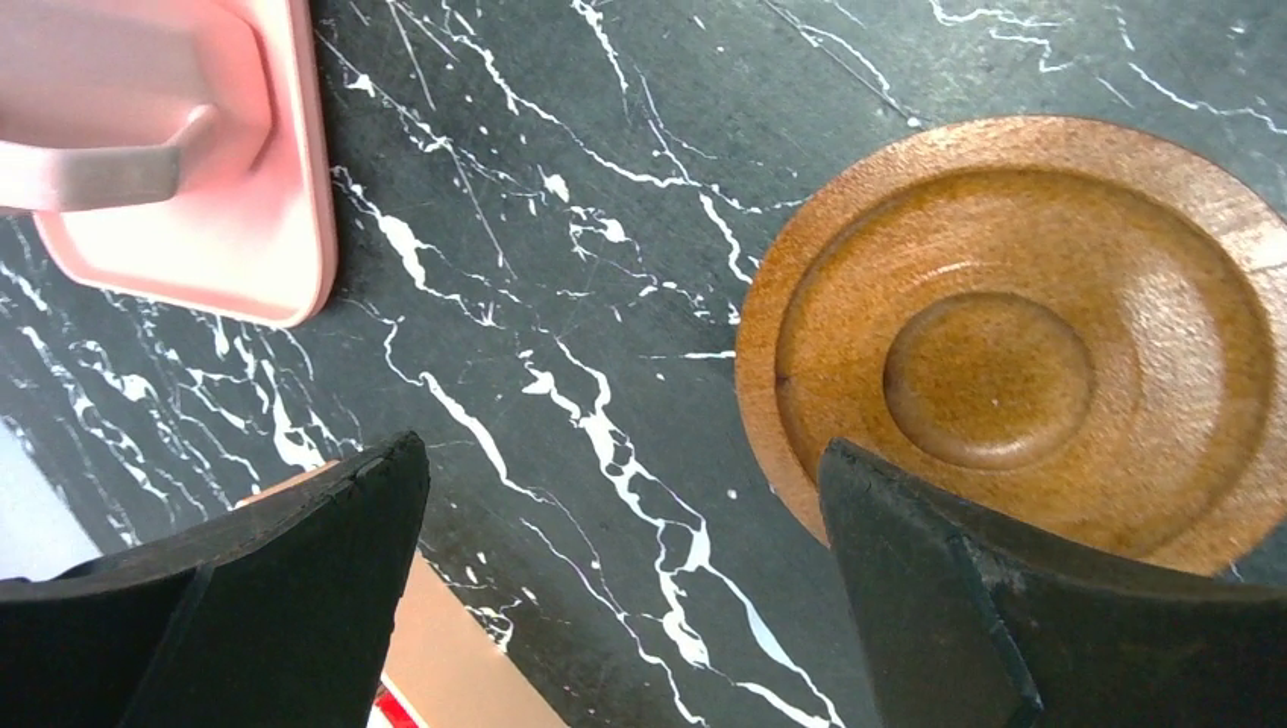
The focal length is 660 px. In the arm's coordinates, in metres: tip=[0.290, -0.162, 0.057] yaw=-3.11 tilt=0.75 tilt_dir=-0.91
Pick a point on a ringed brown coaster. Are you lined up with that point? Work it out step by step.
Ringed brown coaster: pixel (1016, 307)
Spot straight below the gripper: (695, 395)
Offset right in the image ~ 0.075 m
Offset up in the image ~ 0.034 m
Image right, in the arm's axes = (cos(yaw), sin(yaw)) = (cos(-3.11), sin(-3.11)) = (-1.000, -0.032)
Image up, in the arm's axes = (-sin(yaw), cos(yaw)) = (0.032, -1.000)
Move = offset right * image right + offset up * image up = 0.075 * (-1.000, -0.032) + 0.034 * (0.032, -1.000) = (-0.074, -0.036) m
Target = tip + move = (0.290, -0.162) + (-0.074, -0.036) = (0.216, -0.198) m
Distance to move = sqrt((-0.074)**2 + (-0.036)**2) = 0.082 m
Lined up (within 0.02 m)? 0.082 >= 0.02, so no
